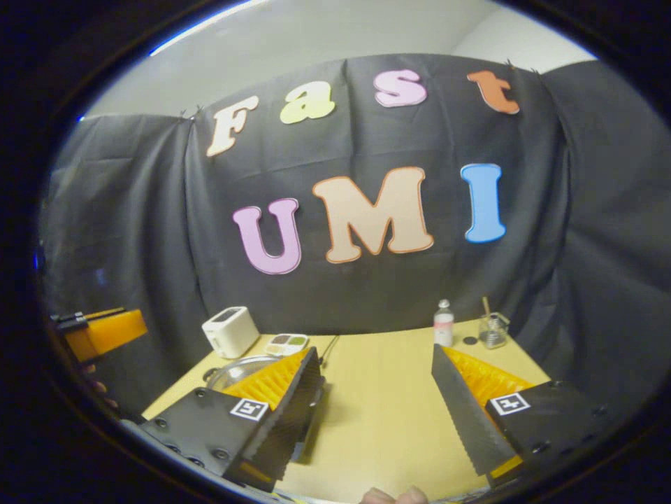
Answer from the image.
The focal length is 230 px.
[INFO] range to the spot at pixel (399,102): 0.650 metres.
[INFO] the spot at pixel (525,145) observed depth: 0.545 metres.
[INFO] front-most of the spot at pixel (247,215), the spot at pixel (490,206): The spot at pixel (490,206).
[INFO] the spot at pixel (402,259) z distance from camera: 0.743 metres.
[INFO] the spot at pixel (525,145) to the spot at pixel (490,206) dist: 0.366 metres.
